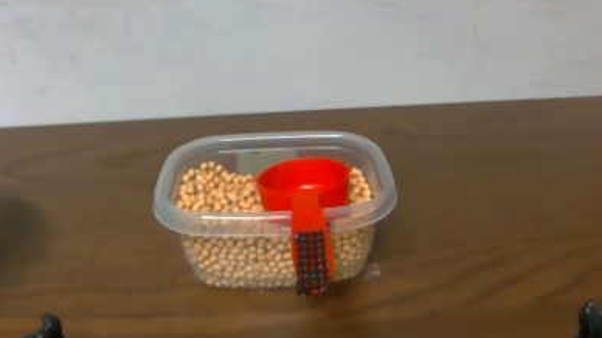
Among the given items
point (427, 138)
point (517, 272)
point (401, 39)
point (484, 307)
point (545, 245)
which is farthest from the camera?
point (401, 39)

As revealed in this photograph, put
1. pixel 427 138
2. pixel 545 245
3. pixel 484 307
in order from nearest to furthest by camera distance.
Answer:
pixel 484 307, pixel 545 245, pixel 427 138

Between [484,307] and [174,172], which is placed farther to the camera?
[174,172]

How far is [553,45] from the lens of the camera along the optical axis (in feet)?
2.023

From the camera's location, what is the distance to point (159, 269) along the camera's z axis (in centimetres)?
37.1

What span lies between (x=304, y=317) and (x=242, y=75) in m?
0.344

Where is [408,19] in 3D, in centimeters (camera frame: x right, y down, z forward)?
(12.5, -17.2, 58.4)

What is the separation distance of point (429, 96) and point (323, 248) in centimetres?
42.1

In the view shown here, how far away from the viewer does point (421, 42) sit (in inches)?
23.54

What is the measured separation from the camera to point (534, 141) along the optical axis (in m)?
0.540

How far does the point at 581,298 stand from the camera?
33.3cm

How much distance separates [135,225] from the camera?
419mm

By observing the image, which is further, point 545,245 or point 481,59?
point 481,59

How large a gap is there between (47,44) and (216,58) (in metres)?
0.180

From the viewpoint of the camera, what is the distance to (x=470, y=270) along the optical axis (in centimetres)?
36.1

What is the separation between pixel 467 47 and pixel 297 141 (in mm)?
319

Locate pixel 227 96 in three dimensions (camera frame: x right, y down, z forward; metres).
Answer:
(-0.087, -0.085, 0.603)

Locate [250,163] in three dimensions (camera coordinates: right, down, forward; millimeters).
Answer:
(-39, -4, 396)

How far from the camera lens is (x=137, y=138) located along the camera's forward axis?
0.562 metres

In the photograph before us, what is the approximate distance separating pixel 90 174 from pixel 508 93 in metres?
0.502

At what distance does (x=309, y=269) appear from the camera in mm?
251

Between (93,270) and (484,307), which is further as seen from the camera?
(93,270)

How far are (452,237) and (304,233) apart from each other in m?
0.174
